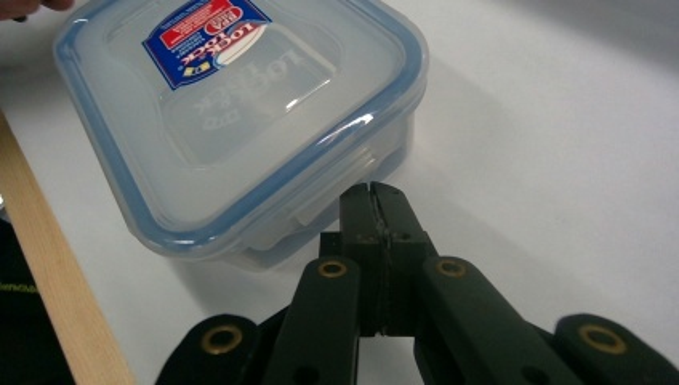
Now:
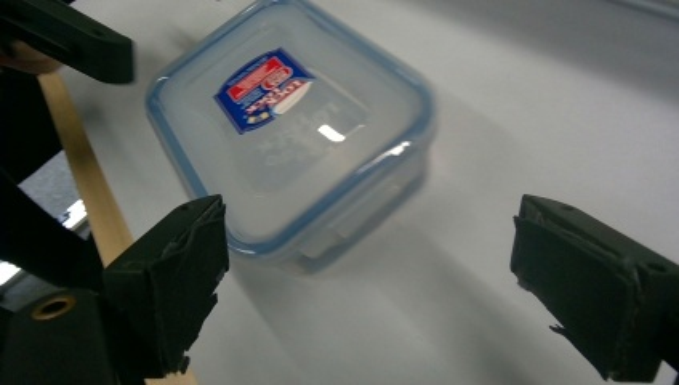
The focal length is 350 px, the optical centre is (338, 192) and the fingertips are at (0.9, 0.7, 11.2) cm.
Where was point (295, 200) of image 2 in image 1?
[242, 175]
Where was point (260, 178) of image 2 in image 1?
[196, 147]
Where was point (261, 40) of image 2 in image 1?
out of view
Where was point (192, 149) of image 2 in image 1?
[111, 110]
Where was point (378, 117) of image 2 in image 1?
[351, 70]
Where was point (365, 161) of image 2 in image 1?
[334, 124]
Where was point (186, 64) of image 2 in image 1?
[111, 4]
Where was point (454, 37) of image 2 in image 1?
out of view
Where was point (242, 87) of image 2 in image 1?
[179, 31]
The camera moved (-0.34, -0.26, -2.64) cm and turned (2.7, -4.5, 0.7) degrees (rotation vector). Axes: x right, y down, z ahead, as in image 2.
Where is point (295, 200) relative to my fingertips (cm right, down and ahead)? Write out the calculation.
Match in image 1: (242, 175)
Lens distortion: small
With the camera's turn undone = (242, 175) rotated by (-2.7, 4.5, -0.7) degrees = (271, 193)
Shift in x = 271 - 295 = -24 px
Pixels from centre = 271 - 338 = -67 px
Depth = (focal length * move right - pixels from centre * move ahead) / shift = (350 * (-0.34) - (-67) * (-2.64)) / (-24) = (-119 - 176.88) / (-24) = -295.88 / (-24) = 12.3 cm
Right of the camera = (x - centre x) * depth / focal length = (295 - 338) * 12.3 / 350 = -1.5 cm
Down from the camera = (y - centre y) * depth / focal length = (200 - 192) * 12.3 / 350 = 0.3 cm
From the fingertips = (right, down, depth) - fingertips = (-1.5, 0.3, 12.3) - (0.9, 0.7, 11.2) = (-2.4, -0.4, 1.1) cm
If I closed now, would that point be between the fingertips? maybe
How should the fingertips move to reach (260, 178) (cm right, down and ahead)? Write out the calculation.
Match in image 1: (196, 147)
Lens distortion: small
With the camera's turn undone = (196, 147) rotated by (-2.7, 4.5, -0.7) degrees = (227, 166)
Shift in x = 227 - 260 = -33 px
Pixels from centre = 227 - 338 = -111 px
Depth = (focal length * move right - pixels from centre * move ahead) / shift = (350 * (-0.34) - (-111) * (-2.64)) / (-33) = (-119 - 293.04) / (-33) = -412.04 / (-33) = 12.5 cm
Right of the camera = (x - centre x) * depth / focal length = (260 - 338) * 12.5 / 350 = -2.8 cm
Down from the camera = (y - centre y) * depth / focal length = (178 - 192) * 12.5 / 350 = -0.5 cm
From the fingertips = (right, down, depth) - fingertips = (-2.8, -0.5, 12.5) - (0.9, 0.7, 11.2) = (-3.7, -1.2, 1.3) cm
If I closed now, would that point be between the fingertips? no
